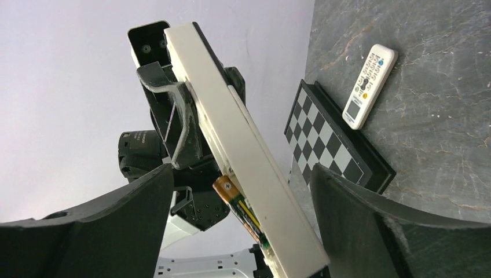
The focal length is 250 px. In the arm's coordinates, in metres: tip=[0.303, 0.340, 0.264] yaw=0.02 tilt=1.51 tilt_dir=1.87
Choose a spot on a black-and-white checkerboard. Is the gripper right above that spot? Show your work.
Black-and-white checkerboard: pixel (324, 142)
Going straight down, the gripper lands at: (241, 167)
Error right in the image ~ -0.247 m (measured parallel to the ground, though from here the point appears right of the landing spot)
Error up in the image ~ 0.136 m
Image right, in the arm's axes = (cos(yaw), sin(yaw)) = (cos(0.02), sin(0.02)) = (1.000, 0.020)
Image up, in the arm's axes = (-sin(yaw), cos(yaw)) = (-0.020, 1.000)
Move = error right * image right + error up * image up = -0.247 * (1.000, 0.020) + 0.136 * (-0.020, 1.000) = (-0.250, 0.131) m
Target = tip + move = (0.303, 0.340) + (-0.250, 0.131) = (0.053, 0.471) m
Distance to move = sqrt((-0.250)**2 + 0.131**2) = 0.282 m
Lined up (within 0.02 m)? 0.282 >= 0.02, so no
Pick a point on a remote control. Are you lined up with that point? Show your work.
Remote control: pixel (383, 56)
Going straight down, the gripper lands at: (241, 167)
Error right in the image ~ -0.089 m (measured parallel to the ground, though from here the point appears right of the landing spot)
Error up in the image ~ 0.207 m
Image right, in the arm's axes = (cos(yaw), sin(yaw)) = (cos(0.02), sin(0.02)) = (1.000, 0.020)
Image up, in the arm's axes = (-sin(yaw), cos(yaw)) = (-0.020, 1.000)
Move = error right * image right + error up * image up = -0.089 * (1.000, 0.020) + 0.207 * (-0.020, 1.000) = (-0.093, 0.205) m
Target = tip + move = (0.303, 0.340) + (-0.093, 0.205) = (0.210, 0.545) m
Distance to move = sqrt((-0.093)**2 + 0.205**2) = 0.225 m
Lined up (within 0.02 m)? 0.225 >= 0.02, so no
